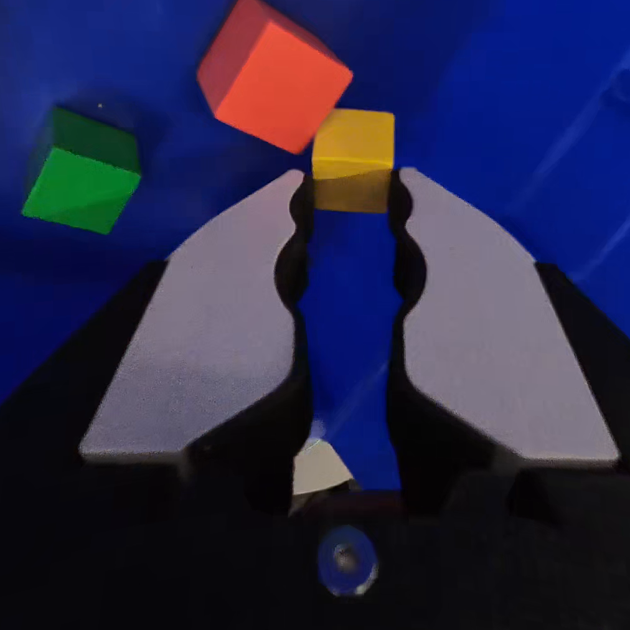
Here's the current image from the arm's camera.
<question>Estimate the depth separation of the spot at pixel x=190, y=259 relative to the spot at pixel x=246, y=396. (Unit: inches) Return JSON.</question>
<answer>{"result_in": 0.9}</answer>
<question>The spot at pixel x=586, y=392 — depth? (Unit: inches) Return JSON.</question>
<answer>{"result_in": 2.8}</answer>
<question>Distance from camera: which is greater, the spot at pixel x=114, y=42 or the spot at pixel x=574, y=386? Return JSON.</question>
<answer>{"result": "spot at pixel x=114, y=42"}</answer>
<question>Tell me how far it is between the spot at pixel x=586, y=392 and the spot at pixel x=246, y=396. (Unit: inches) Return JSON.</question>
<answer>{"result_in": 1.9}</answer>
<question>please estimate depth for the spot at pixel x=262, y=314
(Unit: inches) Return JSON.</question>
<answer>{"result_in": 3.3}</answer>
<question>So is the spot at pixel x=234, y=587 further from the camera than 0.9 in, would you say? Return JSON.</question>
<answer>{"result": true}</answer>
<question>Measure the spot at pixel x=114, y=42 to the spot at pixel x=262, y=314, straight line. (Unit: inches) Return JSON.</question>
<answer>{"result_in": 3.2}</answer>
